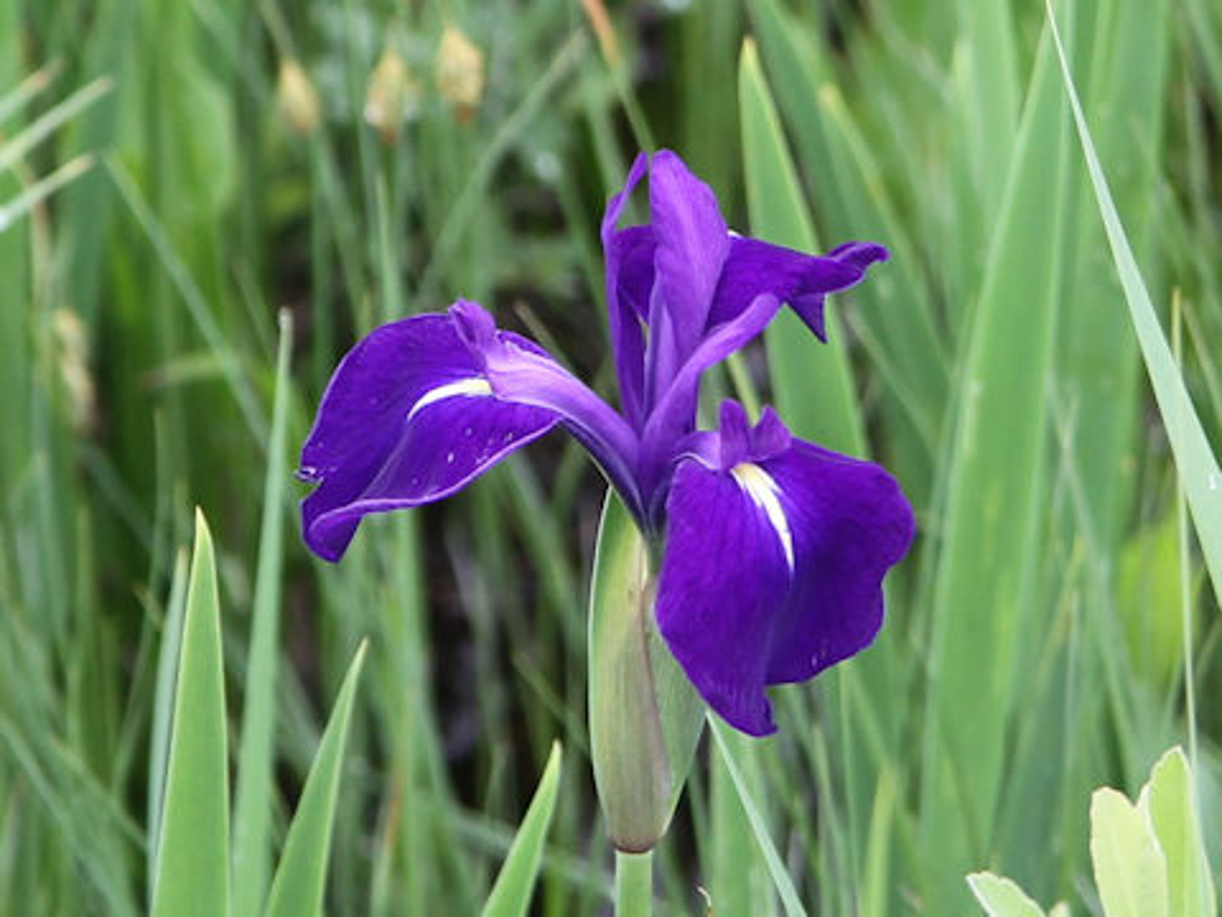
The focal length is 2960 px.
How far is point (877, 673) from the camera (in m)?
0.619
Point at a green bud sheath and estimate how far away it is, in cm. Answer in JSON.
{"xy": [635, 691], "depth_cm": 46.6}
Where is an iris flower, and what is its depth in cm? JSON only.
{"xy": [678, 482], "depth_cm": 44.6}
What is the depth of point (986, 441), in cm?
58.0
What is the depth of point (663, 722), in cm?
46.9
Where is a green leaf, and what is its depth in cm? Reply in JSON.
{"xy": [800, 235], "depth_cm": 62.4}
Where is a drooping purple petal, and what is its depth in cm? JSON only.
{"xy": [441, 419], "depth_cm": 48.1}
